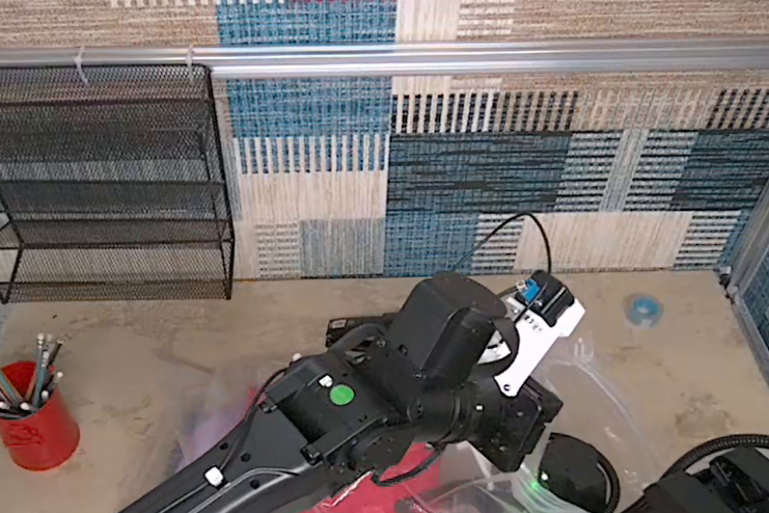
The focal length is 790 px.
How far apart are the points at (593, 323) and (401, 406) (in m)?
0.754
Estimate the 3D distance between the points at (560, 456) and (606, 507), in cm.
6.6
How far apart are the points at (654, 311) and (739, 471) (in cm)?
64.1
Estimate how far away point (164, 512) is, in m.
0.462
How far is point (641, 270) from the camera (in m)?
1.273
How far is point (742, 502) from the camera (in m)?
0.615
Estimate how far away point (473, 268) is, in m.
1.263
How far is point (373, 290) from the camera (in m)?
1.221
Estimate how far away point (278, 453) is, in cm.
48.5
